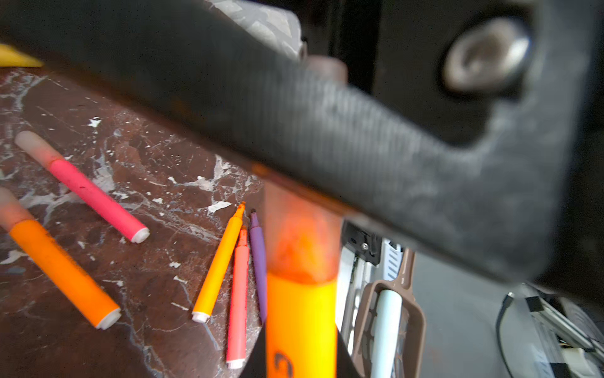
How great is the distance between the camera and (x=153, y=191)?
22.9 centimetres

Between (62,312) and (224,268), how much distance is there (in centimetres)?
11.5

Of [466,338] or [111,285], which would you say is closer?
[111,285]

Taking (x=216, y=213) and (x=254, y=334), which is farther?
(x=216, y=213)

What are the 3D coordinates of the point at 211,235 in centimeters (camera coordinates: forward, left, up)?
(23.4, 9.9, -4.9)

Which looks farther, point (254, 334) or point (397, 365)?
point (397, 365)

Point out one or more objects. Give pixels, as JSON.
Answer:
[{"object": "orange pen", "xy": [300, 320]}, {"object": "translucent pen cap", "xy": [302, 235]}]

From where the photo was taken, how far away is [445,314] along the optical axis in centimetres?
34.7

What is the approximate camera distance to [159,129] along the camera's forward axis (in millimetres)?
271

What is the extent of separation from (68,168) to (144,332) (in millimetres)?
151

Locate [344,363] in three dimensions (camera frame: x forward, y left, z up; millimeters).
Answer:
(70, -14, -54)

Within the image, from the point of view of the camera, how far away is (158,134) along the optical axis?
0.264 meters

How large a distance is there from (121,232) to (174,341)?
10.1 centimetres

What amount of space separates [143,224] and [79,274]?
52 millimetres

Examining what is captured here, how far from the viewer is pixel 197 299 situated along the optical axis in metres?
0.193

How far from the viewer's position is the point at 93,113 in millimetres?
239

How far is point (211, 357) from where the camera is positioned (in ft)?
0.602

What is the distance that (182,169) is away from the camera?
25.7 cm
